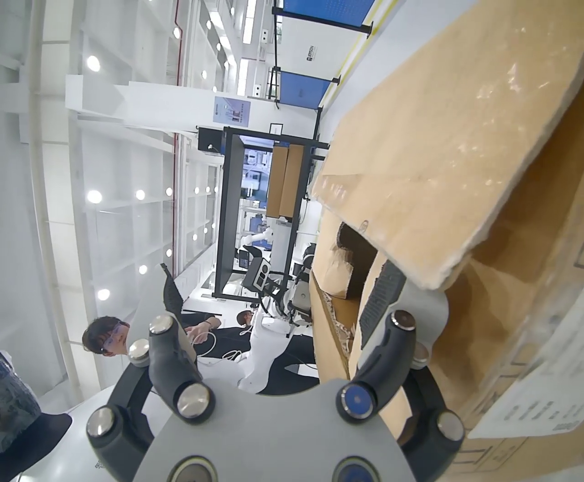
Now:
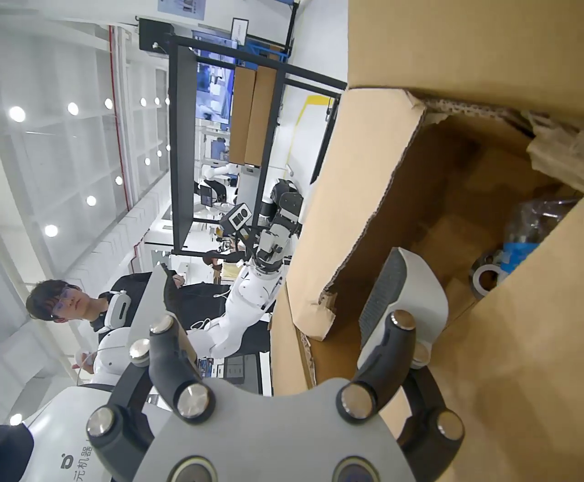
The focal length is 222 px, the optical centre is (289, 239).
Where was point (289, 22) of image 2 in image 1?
[315, 122]
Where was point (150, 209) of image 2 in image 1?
[192, 278]
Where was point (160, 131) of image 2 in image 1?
[208, 213]
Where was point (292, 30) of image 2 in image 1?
[318, 128]
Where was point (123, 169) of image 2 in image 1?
[174, 243]
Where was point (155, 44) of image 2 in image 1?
[210, 146]
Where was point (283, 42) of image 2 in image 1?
[310, 137]
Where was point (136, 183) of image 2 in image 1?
[183, 255]
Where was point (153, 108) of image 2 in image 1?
[204, 195]
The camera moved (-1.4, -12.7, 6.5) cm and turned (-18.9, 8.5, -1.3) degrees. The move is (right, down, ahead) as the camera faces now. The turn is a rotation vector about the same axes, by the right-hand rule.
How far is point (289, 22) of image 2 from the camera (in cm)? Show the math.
Same point in image 1: (315, 122)
Lens distortion: too large to triangulate
Depth by eye ~ 327.8 cm
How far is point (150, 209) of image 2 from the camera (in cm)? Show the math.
Same point in image 1: (192, 278)
Lens distortion: small
Without the rotation = (192, 278) rotated by (18.9, -8.5, 1.3) degrees = (150, 201)
Shift in y = 201 - 209 = -8 px, too small to triangulate
Depth by eye ~ 492.5 cm
